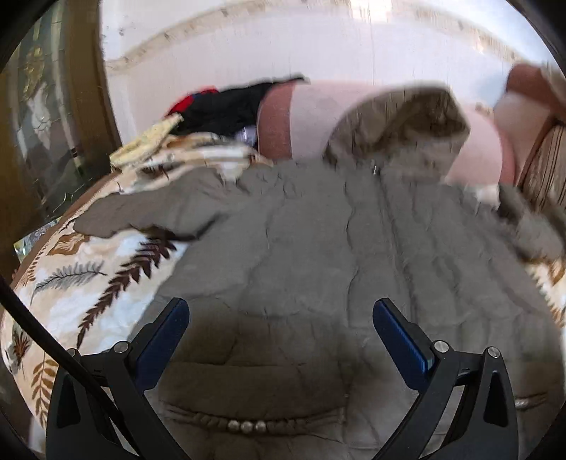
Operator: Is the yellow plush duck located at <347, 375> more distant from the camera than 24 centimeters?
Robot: I can't spot any yellow plush duck.
Operator: The large grey-olive quilted coat located at <311, 241> is how far from the camera?
Robot: Estimated at 25 centimeters.
Operator: nearer the camera? the spot at <439, 239> or the pink pillow located at <311, 117>
Robot: That would be the spot at <439, 239>.
